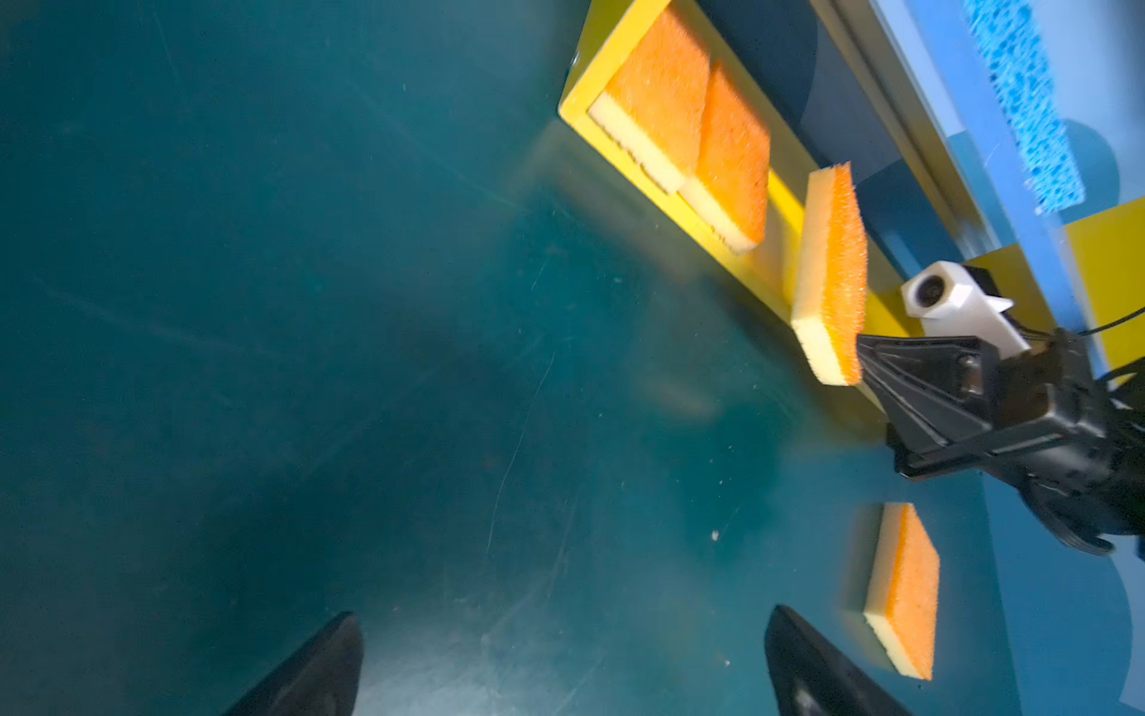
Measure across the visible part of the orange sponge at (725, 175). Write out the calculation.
Real size ~ 10.8 cm
Edges: (720, 236), (734, 85)
Size in the image = sqrt((734 - 720)**2 + (236 - 85)**2) = 152 px
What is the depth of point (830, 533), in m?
0.306
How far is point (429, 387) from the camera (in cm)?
15.5
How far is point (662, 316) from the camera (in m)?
0.242
